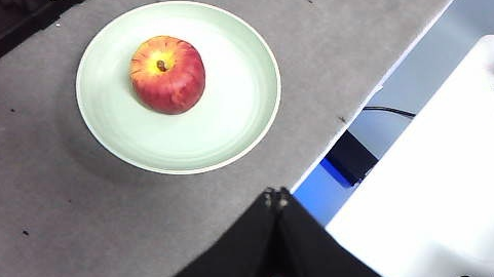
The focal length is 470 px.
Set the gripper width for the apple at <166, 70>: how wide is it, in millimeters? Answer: roughly 74 millimeters
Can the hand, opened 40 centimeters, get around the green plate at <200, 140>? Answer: Yes
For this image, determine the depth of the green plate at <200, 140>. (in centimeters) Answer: Maybe 46.4 centimeters.
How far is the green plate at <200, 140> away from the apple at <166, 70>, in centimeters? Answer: I'd say 8.0 centimeters.
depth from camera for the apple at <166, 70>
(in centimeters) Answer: It's about 42.8 centimeters away.
